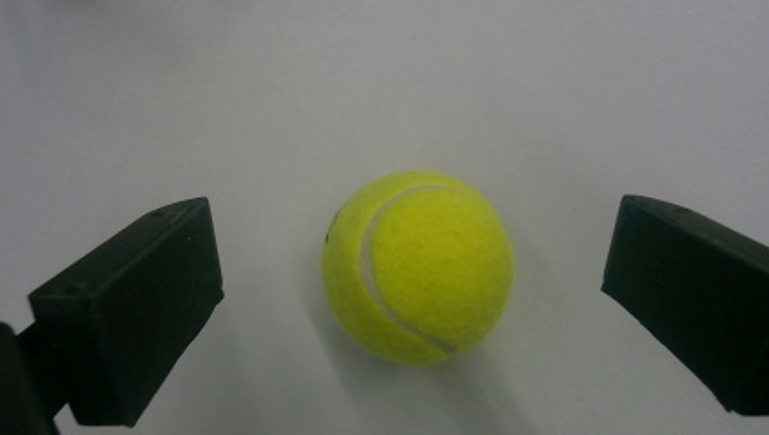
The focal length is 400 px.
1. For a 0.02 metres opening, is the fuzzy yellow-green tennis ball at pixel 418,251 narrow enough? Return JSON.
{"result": false}
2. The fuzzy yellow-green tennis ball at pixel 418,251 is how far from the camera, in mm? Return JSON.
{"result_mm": 111}
